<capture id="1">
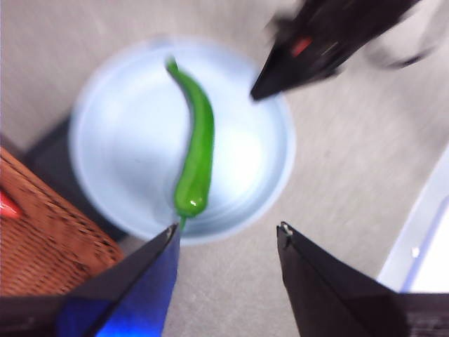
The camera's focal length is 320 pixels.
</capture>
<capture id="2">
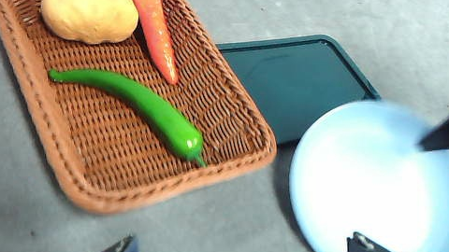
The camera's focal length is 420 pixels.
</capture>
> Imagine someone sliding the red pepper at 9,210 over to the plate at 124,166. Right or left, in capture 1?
right
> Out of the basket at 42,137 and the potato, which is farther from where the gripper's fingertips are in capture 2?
the potato
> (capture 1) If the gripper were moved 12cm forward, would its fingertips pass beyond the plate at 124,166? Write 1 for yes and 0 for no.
0
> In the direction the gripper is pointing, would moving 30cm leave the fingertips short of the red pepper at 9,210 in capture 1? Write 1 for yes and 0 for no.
0
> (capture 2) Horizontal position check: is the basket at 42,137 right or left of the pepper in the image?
left
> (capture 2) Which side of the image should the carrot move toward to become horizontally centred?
right
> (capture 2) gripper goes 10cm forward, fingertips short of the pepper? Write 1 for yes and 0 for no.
1
